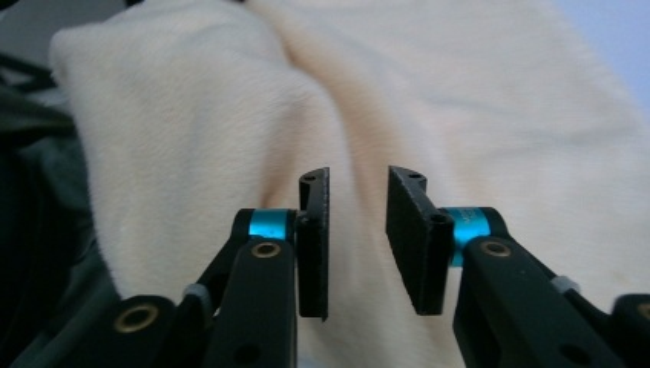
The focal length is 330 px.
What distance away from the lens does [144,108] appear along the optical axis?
16.5 cm

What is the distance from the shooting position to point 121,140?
16.2cm

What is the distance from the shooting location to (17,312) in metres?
0.22

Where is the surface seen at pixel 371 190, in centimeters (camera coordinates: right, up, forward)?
(2.5, -0.4, 17.9)

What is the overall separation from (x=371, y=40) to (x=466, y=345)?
25.8 cm

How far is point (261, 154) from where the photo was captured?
0.14 metres

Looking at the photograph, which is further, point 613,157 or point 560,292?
point 613,157

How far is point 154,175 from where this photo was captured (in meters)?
0.15

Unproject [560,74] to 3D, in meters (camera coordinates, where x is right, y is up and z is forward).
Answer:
(0.169, 0.078, 0.237)

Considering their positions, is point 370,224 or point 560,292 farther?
point 370,224

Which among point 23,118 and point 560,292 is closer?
point 560,292

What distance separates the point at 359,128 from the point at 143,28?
12.9 cm

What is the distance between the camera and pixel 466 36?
27.3 cm

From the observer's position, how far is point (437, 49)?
0.27 m

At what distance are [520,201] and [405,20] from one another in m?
0.20

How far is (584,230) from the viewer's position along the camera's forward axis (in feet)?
0.55

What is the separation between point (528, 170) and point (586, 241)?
47 mm
